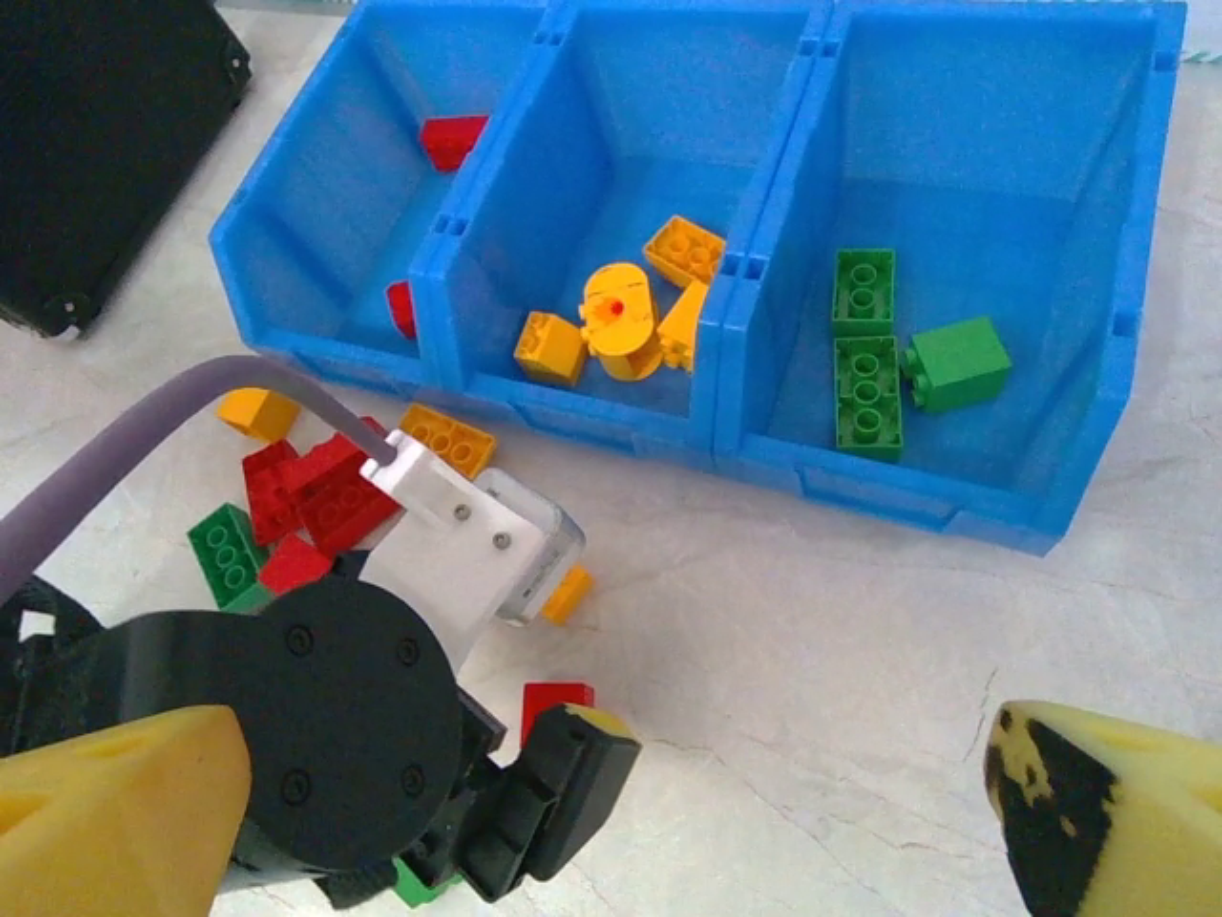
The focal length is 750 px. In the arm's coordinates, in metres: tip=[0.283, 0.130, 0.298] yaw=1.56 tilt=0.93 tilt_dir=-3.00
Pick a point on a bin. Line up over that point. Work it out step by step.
Bin: at (898, 478)
Going straight down, the gripper lands at: (738, 805)
Gap right in the picture ≈ 0.084 m
Gap up in the picture ≈ 0.130 m
Picture right, in the arm's axes = (cos(yaw), sin(yaw)) = (cos(1.56), sin(1.56)) = (0.011, 1.000)
Picture up, in the arm's axes = (-sin(yaw), cos(yaw)) = (-1.000, 0.011)
Move = gap right × picture right + gap up × picture up = 0.084 × (0.011, 1.000) + 0.130 × (-1.000, 0.011) = (-0.129, 0.085) m
Goal = tip + move = (0.283, 0.130) + (-0.129, 0.085) = (0.154, 0.215) m
Length of the move = √((-0.129)² + 0.085²) = 0.154 m
Lined up to begin with (within 0.02 m)? 0.154 ≥ 0.02, so no
